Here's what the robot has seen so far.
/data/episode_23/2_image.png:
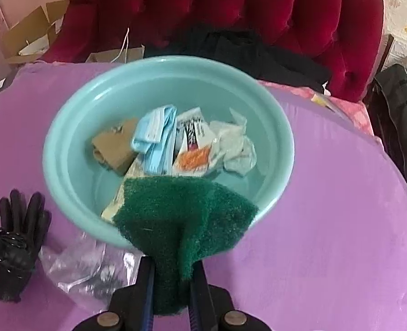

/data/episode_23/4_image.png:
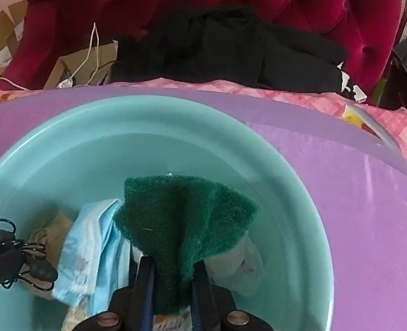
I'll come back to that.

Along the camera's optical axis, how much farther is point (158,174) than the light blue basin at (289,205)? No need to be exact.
About 3 inches
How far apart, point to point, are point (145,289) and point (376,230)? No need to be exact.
About 9 inches
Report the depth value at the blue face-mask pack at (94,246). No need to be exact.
About 7 inches
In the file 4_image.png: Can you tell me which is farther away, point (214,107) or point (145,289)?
Point (214,107)
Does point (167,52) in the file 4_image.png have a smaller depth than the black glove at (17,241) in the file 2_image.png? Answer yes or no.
No
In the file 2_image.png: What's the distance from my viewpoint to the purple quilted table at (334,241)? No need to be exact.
About 12 inches
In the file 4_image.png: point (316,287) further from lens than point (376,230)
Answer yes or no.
No
